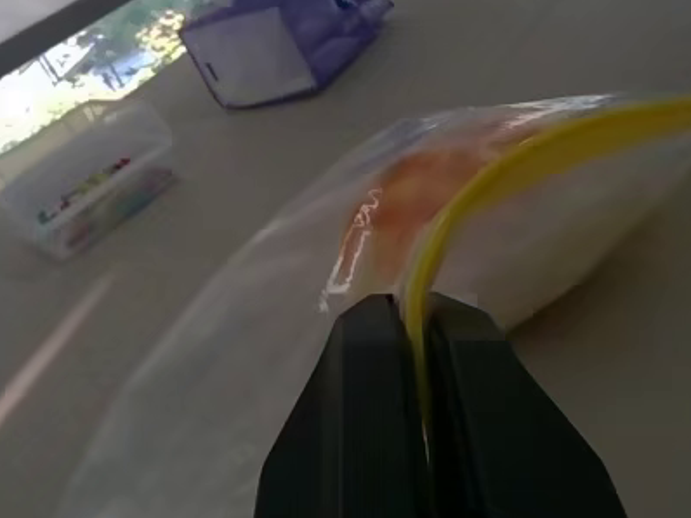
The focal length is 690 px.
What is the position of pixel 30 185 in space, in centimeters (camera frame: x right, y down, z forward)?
(-19.5, -4.5, 42.0)

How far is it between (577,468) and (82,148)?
430mm

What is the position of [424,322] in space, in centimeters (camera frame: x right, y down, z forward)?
(1.0, 0.8, 8.6)

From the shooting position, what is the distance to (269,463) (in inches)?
2.68

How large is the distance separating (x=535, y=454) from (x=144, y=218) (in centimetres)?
34.9

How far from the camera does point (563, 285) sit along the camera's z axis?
188 millimetres

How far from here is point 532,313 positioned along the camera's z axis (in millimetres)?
188

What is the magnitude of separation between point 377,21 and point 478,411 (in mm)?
444

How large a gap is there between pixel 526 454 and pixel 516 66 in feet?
1.014

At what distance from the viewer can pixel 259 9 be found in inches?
16.16

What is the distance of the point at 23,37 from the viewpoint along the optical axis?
688 mm

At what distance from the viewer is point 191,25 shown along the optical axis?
44.3 centimetres

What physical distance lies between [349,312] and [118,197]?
1.100 feet

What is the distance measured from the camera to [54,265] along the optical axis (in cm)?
38.4

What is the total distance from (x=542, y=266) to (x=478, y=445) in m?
0.121

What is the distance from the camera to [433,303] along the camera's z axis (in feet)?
0.298

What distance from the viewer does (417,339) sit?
8.4cm

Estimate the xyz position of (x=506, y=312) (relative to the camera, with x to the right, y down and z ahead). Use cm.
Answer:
(4.2, 1.4, 17.8)
